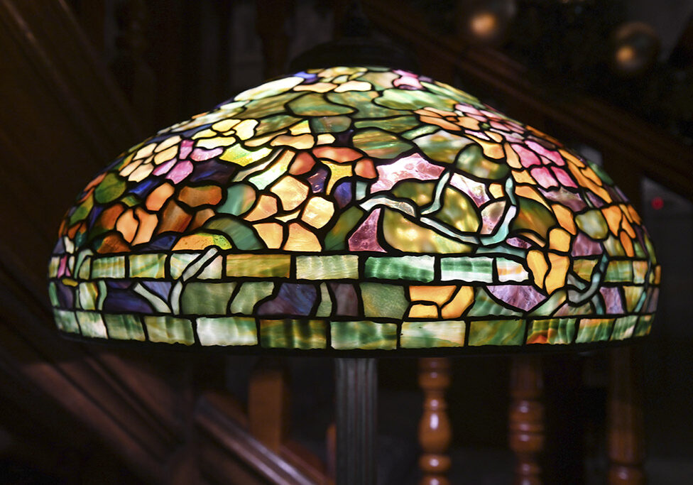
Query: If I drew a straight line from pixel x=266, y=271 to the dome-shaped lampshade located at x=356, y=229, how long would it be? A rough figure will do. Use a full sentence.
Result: The dome-shaped lampshade located at x=356, y=229 lies at a distance from pixel x=266, y=271 of about 8 cm.
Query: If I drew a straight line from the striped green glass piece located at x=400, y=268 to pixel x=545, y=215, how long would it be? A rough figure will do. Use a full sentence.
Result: Pixel x=545, y=215 lies at a distance from the striped green glass piece located at x=400, y=268 of about 14 cm.
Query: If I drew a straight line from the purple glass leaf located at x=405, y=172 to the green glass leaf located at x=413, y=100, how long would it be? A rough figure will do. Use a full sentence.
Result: The green glass leaf located at x=413, y=100 lies at a distance from the purple glass leaf located at x=405, y=172 of about 16 cm.
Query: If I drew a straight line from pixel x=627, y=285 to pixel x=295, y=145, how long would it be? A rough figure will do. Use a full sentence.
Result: Pixel x=295, y=145 lies at a distance from pixel x=627, y=285 of about 32 cm.
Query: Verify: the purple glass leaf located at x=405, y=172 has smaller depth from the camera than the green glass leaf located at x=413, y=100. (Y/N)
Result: Y
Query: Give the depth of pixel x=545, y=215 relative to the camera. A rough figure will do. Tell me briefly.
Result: Pixel x=545, y=215 has a depth from the camera of 68 cm.
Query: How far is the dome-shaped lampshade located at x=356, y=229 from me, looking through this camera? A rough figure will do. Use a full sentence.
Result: The dome-shaped lampshade located at x=356, y=229 is at a depth of 63 cm.
